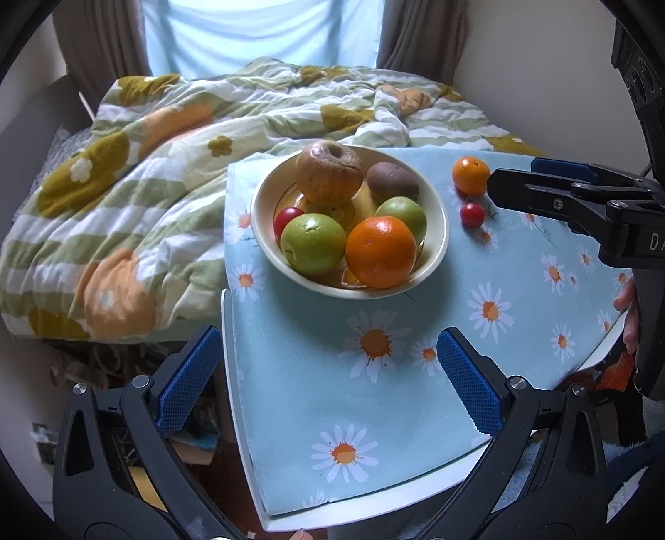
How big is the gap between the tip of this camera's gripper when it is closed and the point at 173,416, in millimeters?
89

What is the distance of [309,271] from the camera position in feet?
0.666

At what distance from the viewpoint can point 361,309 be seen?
0.227m

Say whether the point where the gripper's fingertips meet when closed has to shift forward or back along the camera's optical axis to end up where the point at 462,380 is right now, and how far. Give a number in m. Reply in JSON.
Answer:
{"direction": "back", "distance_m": 0.049}

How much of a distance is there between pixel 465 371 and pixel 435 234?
18.8 cm

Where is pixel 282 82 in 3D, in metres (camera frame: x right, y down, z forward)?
(-0.192, -0.687, 0.846)

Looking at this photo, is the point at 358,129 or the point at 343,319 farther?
the point at 358,129

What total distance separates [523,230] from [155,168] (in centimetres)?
76.9

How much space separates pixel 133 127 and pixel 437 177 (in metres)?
0.777

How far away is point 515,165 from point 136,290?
796mm

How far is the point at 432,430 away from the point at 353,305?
0.137 metres

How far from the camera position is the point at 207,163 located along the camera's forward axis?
1.857ft

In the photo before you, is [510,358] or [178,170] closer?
[510,358]

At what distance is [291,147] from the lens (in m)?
0.621

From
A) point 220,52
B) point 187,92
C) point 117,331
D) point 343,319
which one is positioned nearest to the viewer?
point 343,319

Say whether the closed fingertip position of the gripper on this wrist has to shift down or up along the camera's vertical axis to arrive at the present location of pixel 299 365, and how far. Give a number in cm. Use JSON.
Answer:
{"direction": "down", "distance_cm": 5.7}

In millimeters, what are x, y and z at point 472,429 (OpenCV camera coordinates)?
(128, 158, 164)

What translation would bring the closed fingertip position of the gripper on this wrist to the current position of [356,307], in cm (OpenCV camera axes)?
(2.3, 1.3, 9.7)

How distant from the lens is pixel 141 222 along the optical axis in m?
0.484

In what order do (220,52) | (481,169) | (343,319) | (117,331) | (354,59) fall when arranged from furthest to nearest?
(354,59) > (220,52) > (117,331) > (481,169) > (343,319)

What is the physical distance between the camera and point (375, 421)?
6.83 inches

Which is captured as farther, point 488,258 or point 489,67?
point 489,67

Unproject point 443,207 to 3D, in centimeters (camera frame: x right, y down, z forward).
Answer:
(12.0, -5.0, 25.3)

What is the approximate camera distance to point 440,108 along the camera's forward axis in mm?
846

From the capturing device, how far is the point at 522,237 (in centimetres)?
29.0

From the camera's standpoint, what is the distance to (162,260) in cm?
42.5

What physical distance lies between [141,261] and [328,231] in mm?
464
